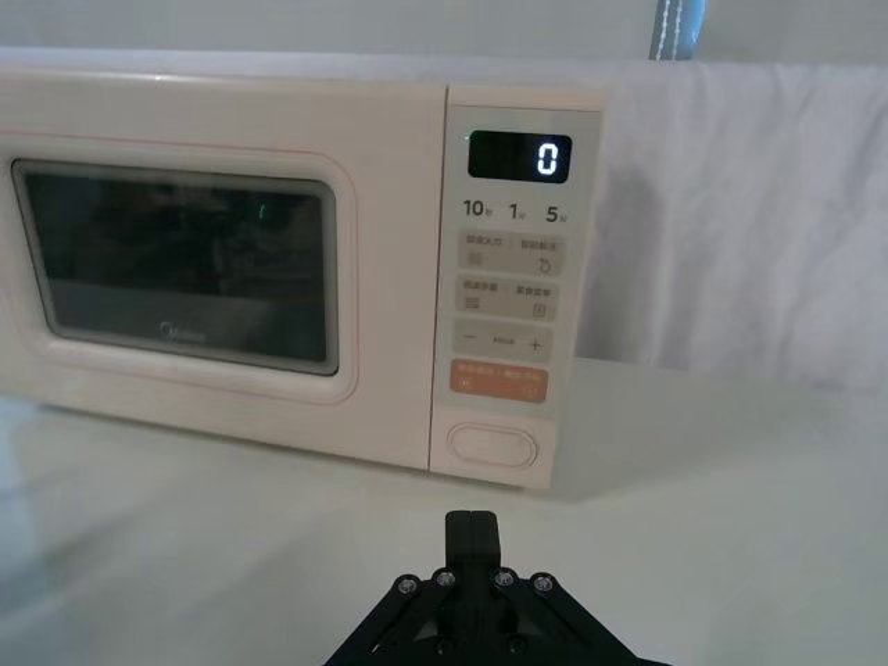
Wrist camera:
### What would a ruler say the button near [489, 446] is, lengthwise? [mm] No need to be exact. Just the number.
59

